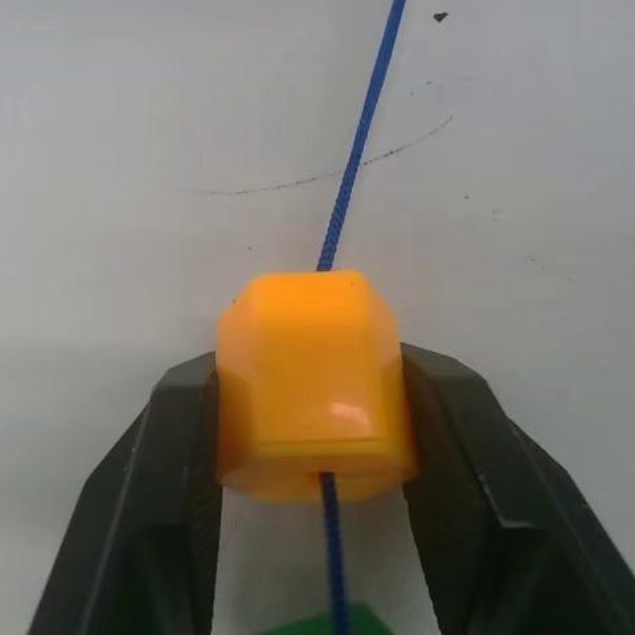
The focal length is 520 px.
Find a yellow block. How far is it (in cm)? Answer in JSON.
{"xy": [307, 356], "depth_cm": 7.7}
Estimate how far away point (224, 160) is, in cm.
11.4
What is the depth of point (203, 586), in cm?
6.8
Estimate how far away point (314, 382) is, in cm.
7.5
